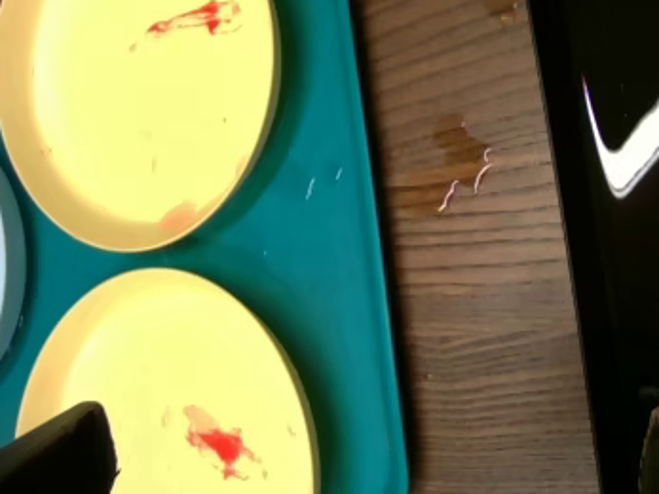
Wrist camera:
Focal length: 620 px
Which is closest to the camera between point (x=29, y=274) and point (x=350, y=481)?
point (x=350, y=481)

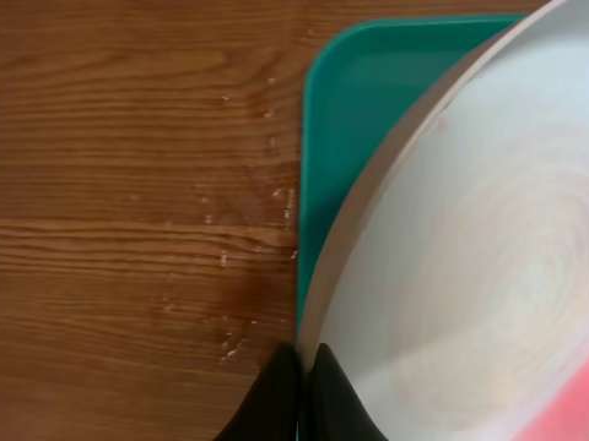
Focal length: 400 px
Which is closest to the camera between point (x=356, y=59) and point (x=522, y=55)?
point (x=522, y=55)

